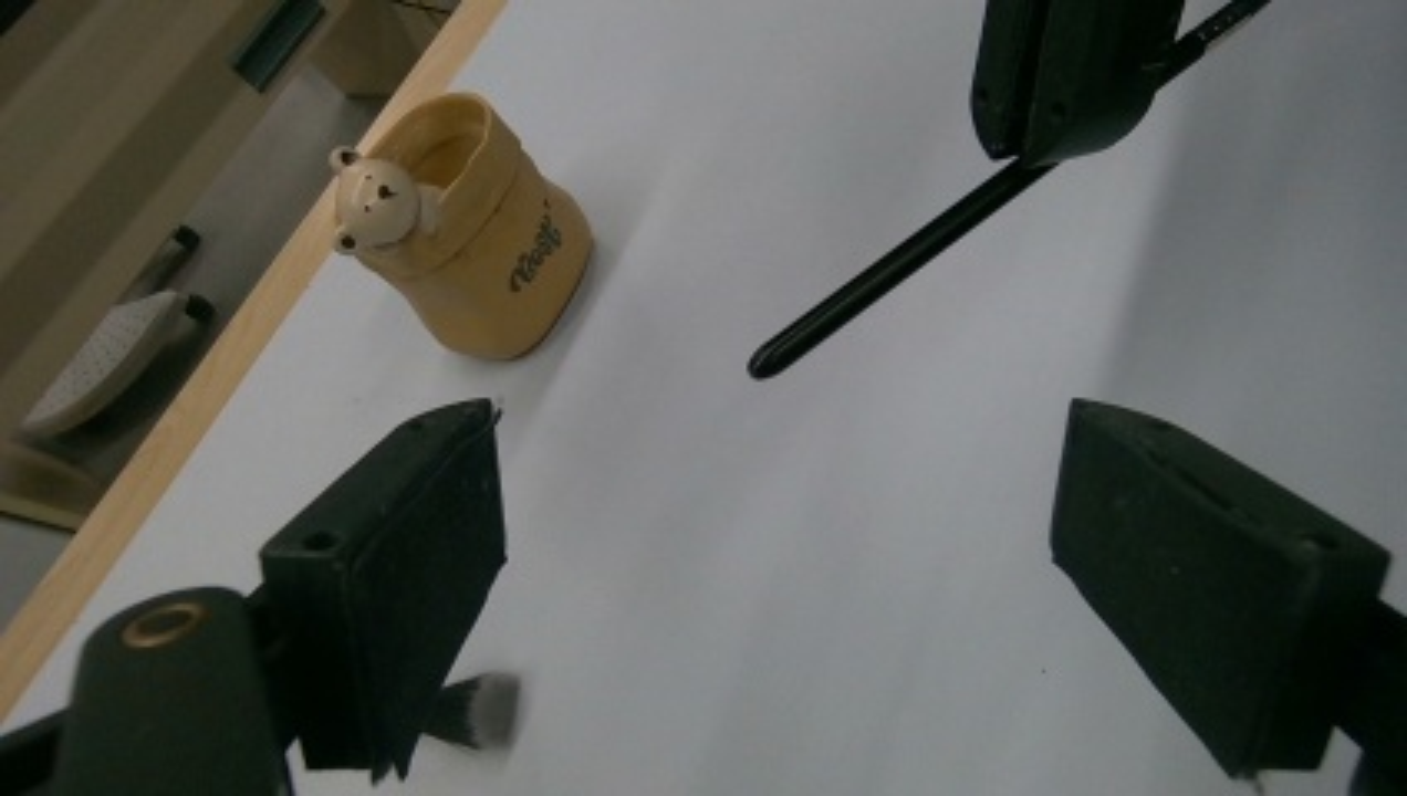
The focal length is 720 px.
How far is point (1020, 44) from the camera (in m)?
0.124
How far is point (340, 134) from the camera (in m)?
1.836
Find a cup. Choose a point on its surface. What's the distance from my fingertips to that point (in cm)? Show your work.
Where the fingertips would meet: pixel (766, 444), depth ≈ 11.4 cm
Cup: pixel (472, 227), depth ≈ 26.4 cm
Forward = object depth - fingertip depth = 26.4 - 11.4 = 15.0 cm
Right of the fingertips ≈ -9.5 cm
Down from the fingertips ≈ -7.0 cm
Distance = √(forward² + right² + down²) = √(15.0² + (-9.5)² + (-7.0)²) = 19.1 cm
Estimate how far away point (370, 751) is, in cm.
6.9
